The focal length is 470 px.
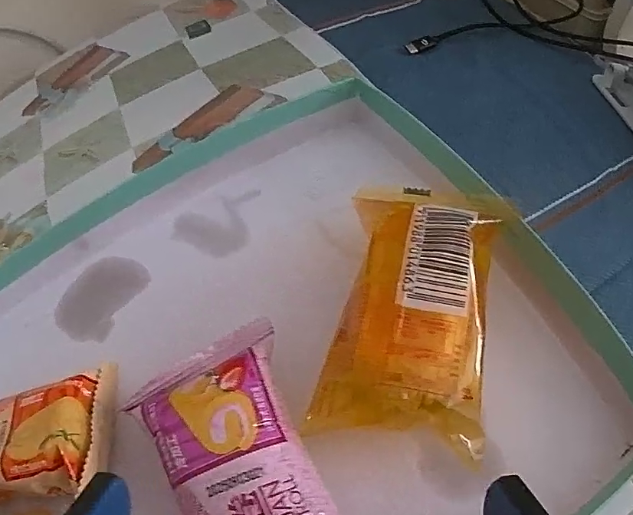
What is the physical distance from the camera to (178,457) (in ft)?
0.454

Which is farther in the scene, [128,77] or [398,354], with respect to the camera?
[128,77]

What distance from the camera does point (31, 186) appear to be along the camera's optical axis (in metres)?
0.288

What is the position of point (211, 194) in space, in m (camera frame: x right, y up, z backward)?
(-0.057, 0.035, -0.252)

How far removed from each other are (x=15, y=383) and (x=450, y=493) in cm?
21.4

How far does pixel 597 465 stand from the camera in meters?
0.154

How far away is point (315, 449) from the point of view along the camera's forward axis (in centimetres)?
17.1

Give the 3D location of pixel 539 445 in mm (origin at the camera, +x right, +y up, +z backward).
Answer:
(90, -71, -162)

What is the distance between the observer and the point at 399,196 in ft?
0.664

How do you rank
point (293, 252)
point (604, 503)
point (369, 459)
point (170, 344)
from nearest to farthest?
point (604, 503) < point (369, 459) < point (170, 344) < point (293, 252)

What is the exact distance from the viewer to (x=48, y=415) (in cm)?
15.3

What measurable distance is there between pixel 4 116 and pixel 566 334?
458mm

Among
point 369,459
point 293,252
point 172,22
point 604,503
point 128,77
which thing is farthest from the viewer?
point 172,22

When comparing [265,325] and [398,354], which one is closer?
[398,354]

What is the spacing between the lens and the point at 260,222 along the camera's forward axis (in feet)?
0.776

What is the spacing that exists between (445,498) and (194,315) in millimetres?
135

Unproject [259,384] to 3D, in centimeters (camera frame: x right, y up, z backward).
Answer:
(-1.9, -4.3, -15.5)

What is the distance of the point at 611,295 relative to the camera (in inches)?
7.78

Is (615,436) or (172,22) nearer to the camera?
(615,436)

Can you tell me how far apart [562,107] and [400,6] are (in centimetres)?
16.6

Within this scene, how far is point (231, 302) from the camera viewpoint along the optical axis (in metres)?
0.213

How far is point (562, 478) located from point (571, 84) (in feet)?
0.874

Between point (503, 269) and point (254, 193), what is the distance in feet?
0.430
